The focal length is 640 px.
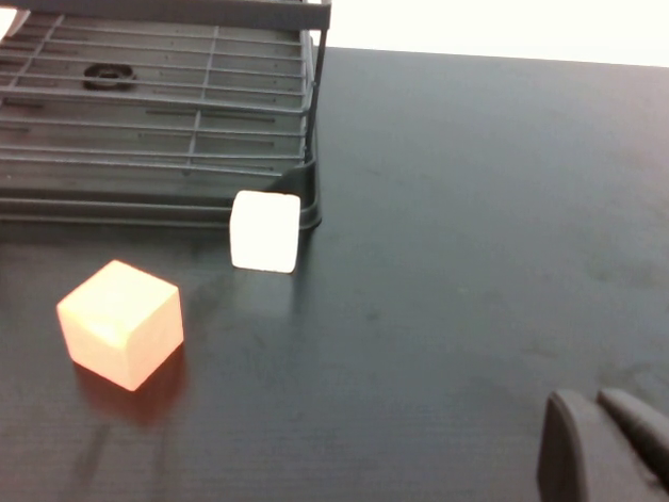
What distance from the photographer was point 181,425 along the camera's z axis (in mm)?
276

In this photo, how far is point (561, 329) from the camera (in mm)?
347

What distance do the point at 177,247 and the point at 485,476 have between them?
0.655 ft

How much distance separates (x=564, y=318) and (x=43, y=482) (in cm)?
26.5

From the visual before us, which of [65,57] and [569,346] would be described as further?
[65,57]

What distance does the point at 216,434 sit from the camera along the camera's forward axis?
27.5 cm

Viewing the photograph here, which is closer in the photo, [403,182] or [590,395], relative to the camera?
[590,395]

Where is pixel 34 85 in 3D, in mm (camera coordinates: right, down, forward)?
(-215, -119, 471)

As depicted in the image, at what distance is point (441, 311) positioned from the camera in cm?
34.6

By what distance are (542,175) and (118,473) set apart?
0.342m

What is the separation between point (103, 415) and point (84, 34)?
382 millimetres

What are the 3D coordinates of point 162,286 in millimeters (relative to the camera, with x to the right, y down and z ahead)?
(-77, 16, 292)

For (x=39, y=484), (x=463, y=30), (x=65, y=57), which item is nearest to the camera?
(x=39, y=484)

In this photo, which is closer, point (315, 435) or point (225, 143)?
point (315, 435)

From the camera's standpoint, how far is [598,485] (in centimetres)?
8.5

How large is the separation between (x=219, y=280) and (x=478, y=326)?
0.140 metres

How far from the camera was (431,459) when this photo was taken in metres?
0.278

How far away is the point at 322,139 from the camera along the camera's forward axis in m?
0.466

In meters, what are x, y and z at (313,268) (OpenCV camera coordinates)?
(-0.012, 0.010, 0.361)

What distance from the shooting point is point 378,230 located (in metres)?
0.393

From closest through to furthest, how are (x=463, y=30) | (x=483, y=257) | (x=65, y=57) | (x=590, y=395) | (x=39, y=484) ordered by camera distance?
(x=39, y=484) → (x=590, y=395) → (x=483, y=257) → (x=65, y=57) → (x=463, y=30)

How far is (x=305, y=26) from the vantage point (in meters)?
0.321

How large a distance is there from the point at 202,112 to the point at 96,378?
233 mm
